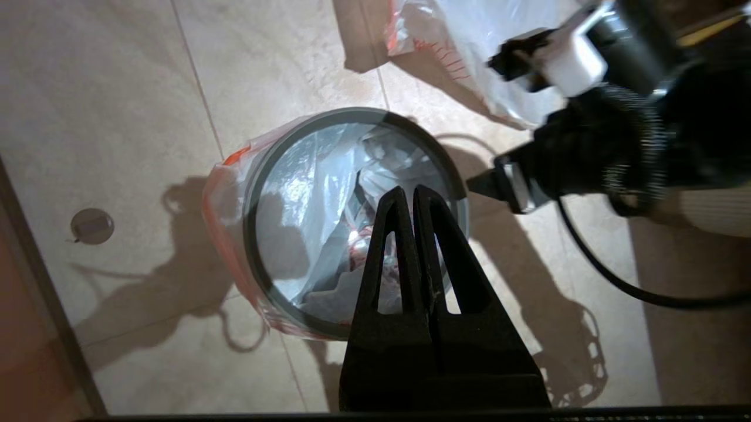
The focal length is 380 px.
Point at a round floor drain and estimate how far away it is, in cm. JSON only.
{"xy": [92, 225], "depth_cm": 62.0}
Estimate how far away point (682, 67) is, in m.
0.181
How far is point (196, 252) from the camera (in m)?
0.656
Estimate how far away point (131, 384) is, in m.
0.645
